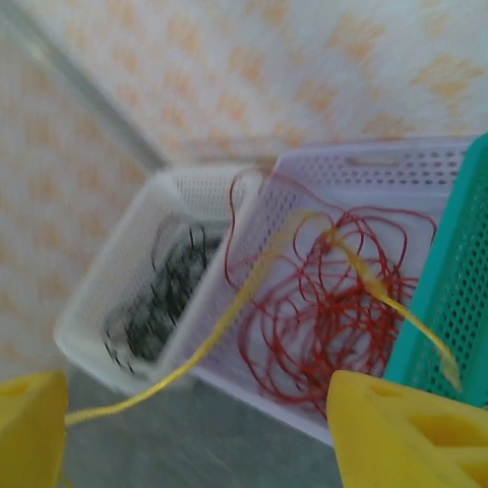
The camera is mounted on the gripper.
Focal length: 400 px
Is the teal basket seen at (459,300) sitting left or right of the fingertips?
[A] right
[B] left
A
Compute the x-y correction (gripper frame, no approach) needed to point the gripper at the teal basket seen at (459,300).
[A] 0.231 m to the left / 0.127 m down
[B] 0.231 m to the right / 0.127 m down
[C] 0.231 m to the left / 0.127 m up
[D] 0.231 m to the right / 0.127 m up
B
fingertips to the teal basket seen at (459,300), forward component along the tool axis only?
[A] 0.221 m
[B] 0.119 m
A
